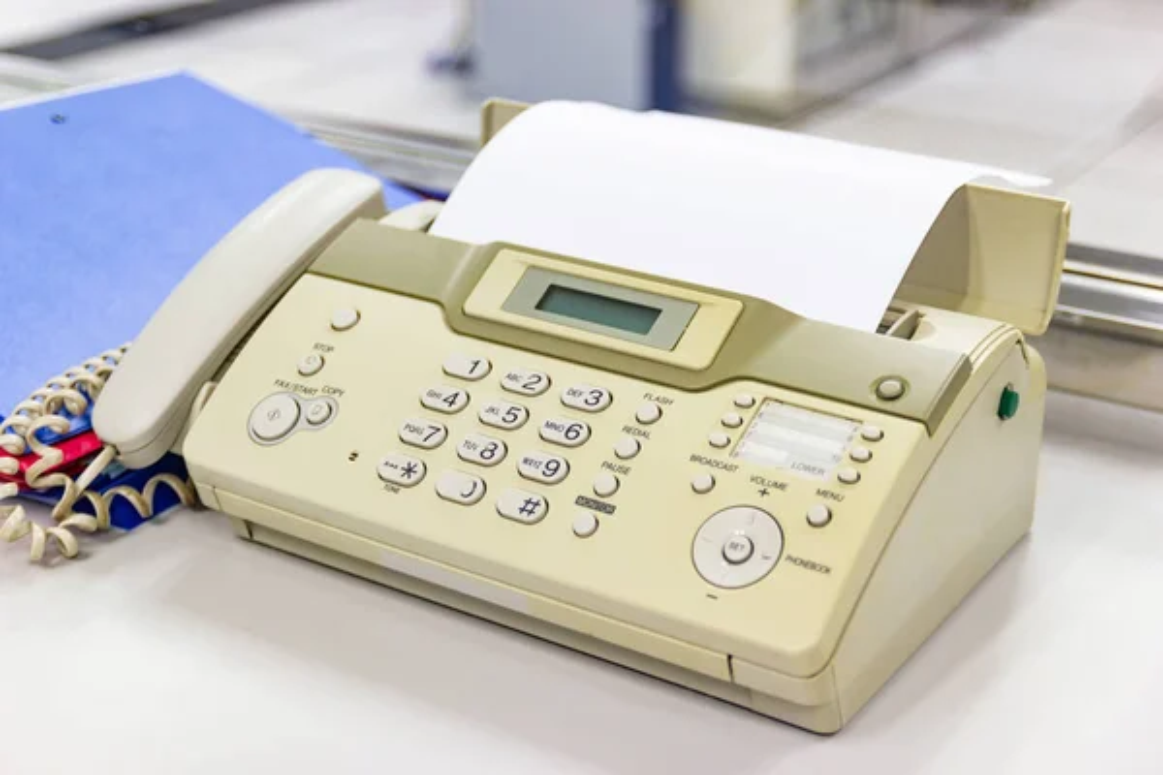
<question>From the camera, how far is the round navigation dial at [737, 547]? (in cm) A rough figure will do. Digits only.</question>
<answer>67</answer>
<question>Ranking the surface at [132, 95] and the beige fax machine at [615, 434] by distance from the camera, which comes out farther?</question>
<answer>surface at [132, 95]</answer>
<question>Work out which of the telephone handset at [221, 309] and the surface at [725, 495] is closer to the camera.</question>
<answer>surface at [725, 495]</answer>
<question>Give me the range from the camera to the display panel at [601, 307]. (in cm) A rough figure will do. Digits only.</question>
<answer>76</answer>
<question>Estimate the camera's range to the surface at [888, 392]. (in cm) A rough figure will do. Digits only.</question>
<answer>70</answer>
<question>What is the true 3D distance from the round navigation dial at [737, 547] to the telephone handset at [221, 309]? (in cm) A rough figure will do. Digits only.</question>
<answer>25</answer>
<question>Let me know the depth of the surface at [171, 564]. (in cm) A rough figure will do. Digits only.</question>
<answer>78</answer>
